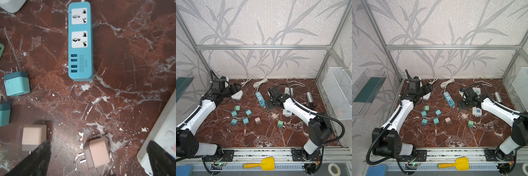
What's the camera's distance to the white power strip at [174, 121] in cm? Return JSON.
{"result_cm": 18.6}
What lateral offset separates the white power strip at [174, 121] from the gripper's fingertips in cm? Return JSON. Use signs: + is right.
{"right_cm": 14.6}
